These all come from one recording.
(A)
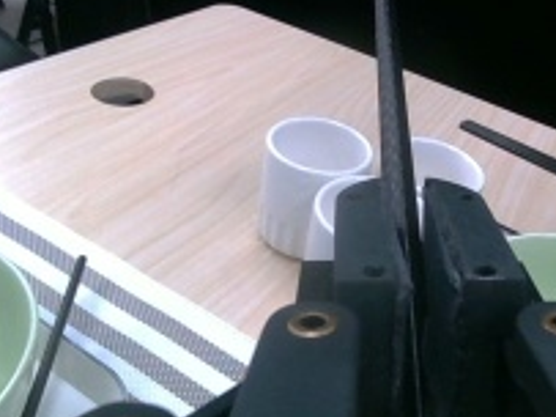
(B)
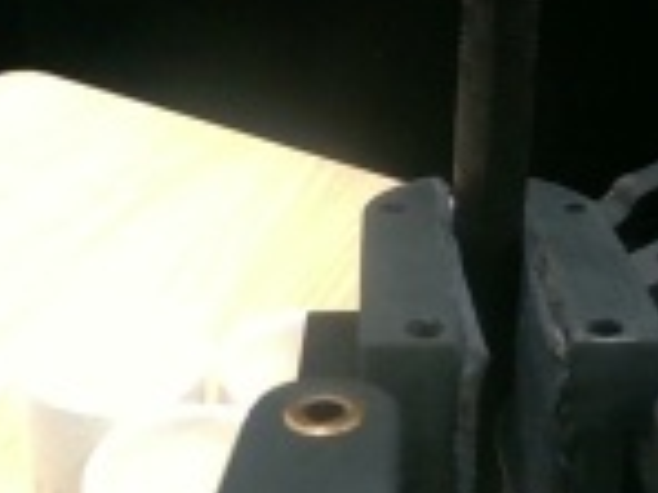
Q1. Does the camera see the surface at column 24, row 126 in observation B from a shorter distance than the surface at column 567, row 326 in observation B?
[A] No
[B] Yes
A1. A

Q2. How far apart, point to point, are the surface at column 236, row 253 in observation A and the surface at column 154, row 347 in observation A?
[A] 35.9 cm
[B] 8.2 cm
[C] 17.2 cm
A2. B

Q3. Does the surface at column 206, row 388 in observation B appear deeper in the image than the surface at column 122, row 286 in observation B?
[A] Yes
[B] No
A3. B

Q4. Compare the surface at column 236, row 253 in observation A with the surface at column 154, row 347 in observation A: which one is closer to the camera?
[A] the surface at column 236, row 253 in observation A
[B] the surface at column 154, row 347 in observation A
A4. B

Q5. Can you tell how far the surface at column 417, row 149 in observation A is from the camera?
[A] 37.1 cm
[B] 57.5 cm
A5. A

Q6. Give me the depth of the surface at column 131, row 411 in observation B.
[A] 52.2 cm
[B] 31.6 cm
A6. B

